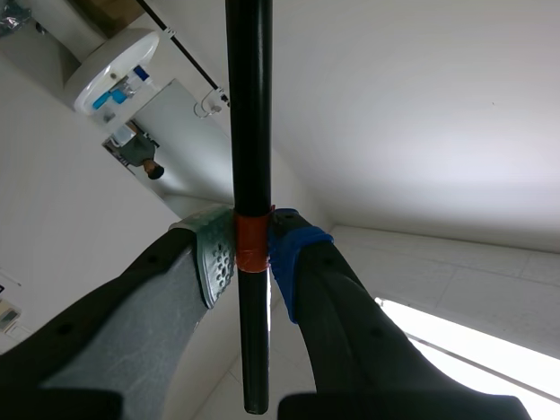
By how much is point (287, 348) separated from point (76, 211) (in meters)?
1.51

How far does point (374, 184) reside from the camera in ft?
6.97

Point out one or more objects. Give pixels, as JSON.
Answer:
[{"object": "orange band", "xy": [250, 239]}]

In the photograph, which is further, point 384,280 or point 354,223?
point 354,223

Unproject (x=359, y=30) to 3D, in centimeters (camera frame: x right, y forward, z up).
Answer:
(31.1, 135.9, 70.1)

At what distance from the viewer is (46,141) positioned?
1826 millimetres

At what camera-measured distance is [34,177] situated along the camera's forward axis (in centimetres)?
180.5

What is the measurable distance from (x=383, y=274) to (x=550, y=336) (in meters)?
0.94

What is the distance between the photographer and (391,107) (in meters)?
1.56

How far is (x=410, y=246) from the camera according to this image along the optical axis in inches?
87.76

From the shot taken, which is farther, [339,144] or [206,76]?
[339,144]

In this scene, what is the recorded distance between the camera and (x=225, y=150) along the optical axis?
2435 mm

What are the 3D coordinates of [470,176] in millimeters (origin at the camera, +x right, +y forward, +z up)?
(874, 1587, 154)

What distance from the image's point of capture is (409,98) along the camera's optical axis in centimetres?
146.3

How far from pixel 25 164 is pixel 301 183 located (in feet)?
5.75

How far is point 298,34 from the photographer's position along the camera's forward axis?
156.7 centimetres

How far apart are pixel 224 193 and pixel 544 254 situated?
1880 mm

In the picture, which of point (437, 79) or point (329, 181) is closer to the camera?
point (437, 79)
